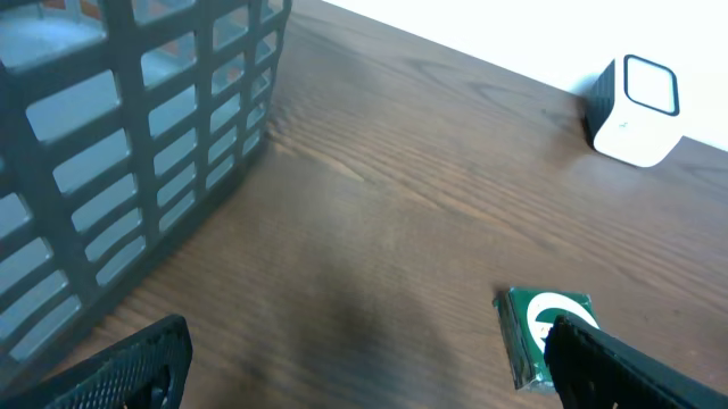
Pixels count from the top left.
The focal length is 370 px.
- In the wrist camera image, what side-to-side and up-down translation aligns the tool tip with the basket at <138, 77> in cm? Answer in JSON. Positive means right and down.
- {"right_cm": -7.3, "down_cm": -5.7}
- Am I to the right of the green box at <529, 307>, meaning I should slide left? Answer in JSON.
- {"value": false}
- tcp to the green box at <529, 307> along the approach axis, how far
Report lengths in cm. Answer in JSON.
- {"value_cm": 12.1}
